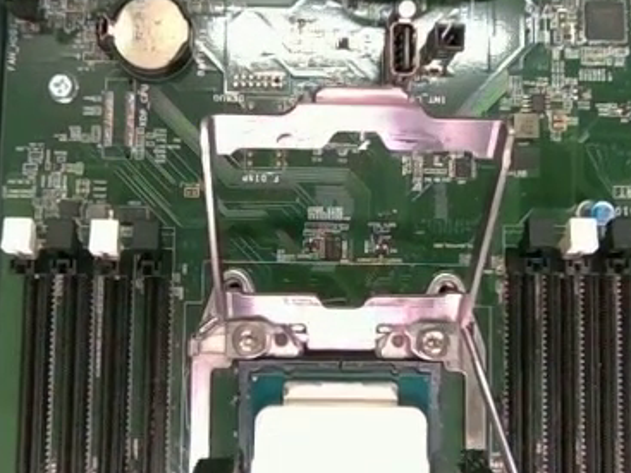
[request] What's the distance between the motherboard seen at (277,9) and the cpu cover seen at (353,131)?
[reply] Approximately 0.039 m.
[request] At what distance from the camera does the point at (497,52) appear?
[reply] Approximately 0.184 m.
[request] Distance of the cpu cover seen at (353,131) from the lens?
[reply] Approximately 0.180 m.
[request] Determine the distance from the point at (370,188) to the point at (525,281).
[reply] Approximately 0.047 m.
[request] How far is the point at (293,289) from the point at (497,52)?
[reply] Approximately 0.084 m.
